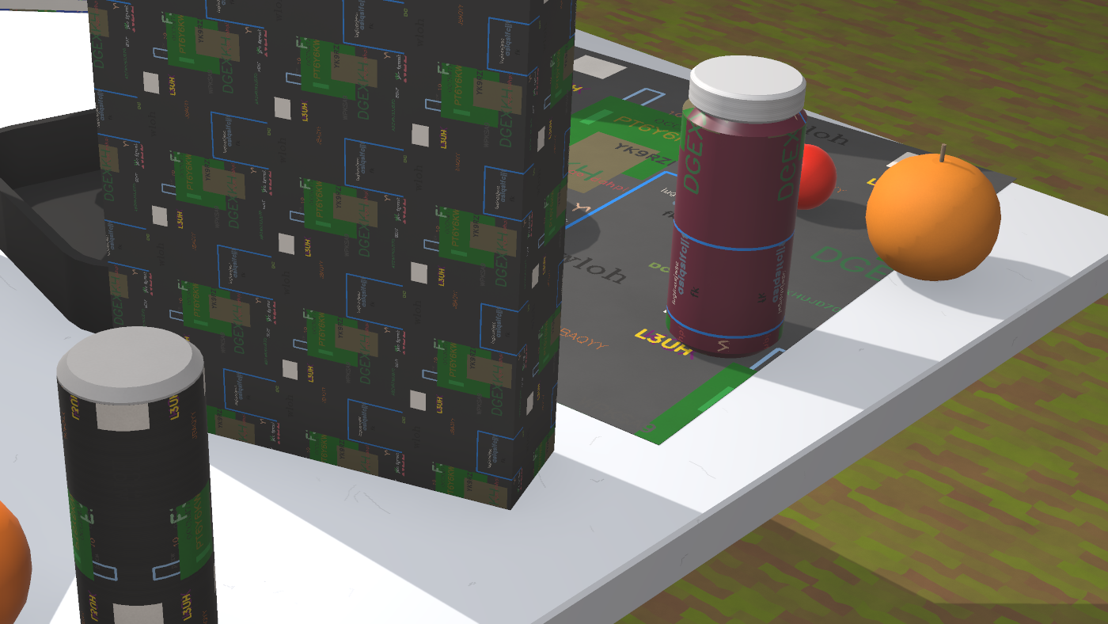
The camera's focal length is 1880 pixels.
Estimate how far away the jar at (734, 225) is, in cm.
95.9
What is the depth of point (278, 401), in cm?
86.7
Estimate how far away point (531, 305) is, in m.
0.812
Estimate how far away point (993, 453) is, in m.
2.064
